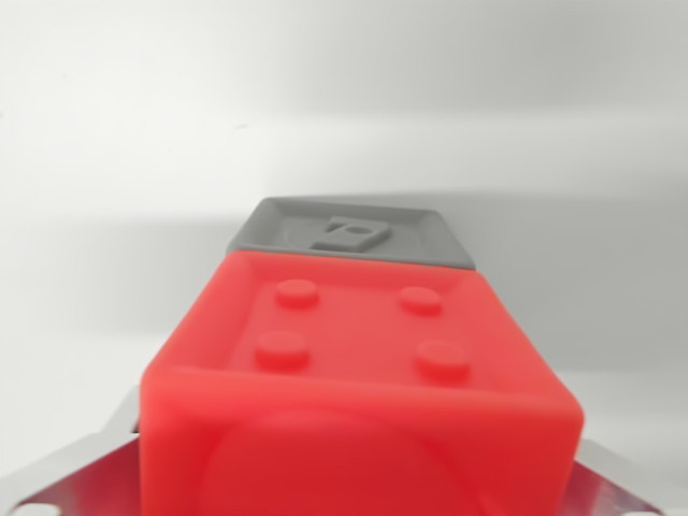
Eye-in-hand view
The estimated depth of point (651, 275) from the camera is 6.7 inches.
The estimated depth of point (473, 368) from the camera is 3.2 inches.
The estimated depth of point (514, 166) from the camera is 6.4 inches.
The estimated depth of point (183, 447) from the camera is 2.9 inches.
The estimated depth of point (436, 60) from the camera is 6.1 inches.
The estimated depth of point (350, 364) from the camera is 3.1 inches.
